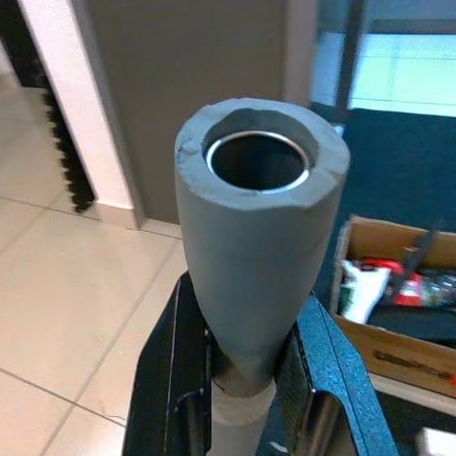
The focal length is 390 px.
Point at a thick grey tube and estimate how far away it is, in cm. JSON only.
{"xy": [243, 298], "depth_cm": 6.4}
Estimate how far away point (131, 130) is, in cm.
104.1
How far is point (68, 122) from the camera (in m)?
1.057
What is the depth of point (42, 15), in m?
0.898
